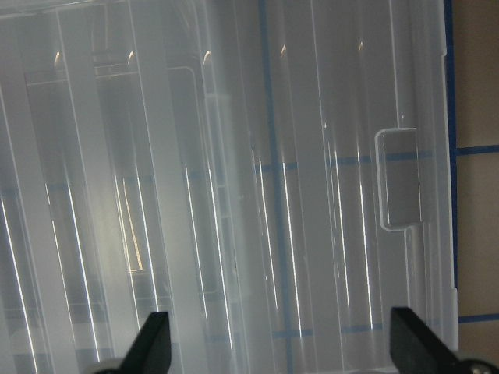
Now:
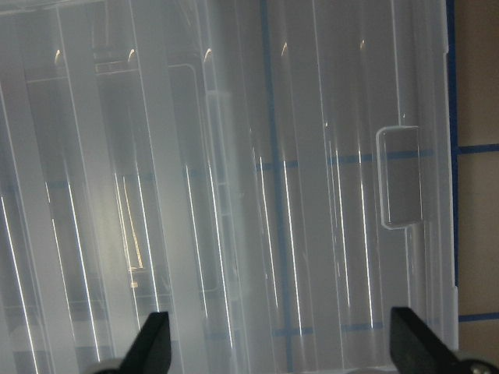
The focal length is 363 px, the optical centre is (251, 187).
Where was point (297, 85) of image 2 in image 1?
[296, 87]
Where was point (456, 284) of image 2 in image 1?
[455, 286]
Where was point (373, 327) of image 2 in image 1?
[372, 328]
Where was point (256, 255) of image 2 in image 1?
[255, 257]
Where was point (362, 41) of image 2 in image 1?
[361, 43]
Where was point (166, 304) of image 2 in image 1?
[166, 306]
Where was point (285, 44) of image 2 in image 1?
[284, 46]
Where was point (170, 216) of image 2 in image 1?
[170, 218]
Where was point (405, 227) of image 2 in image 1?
[404, 229]
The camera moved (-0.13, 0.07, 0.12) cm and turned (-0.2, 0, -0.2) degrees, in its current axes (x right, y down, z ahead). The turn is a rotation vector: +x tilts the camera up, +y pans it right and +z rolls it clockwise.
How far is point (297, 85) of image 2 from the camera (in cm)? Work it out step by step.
Match in image 1: (296, 87)
Lens distortion: small
With the camera's turn undone = (296, 87) rotated by (0.2, 0, 0.2) degrees = (296, 86)
Disparity in x = 296 - 297 = -1 px, too small to triangulate
Depth by eye ≈ 47.5 cm
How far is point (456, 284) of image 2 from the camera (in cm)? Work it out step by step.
Match in image 1: (455, 286)
Lens distortion: small
With the camera's turn undone = (455, 286) rotated by (0.2, 0, 0.2) degrees = (454, 285)
Disparity in x = 454 - 456 = -2 px, too small to triangulate
Depth by eye ≈ 50.9 cm
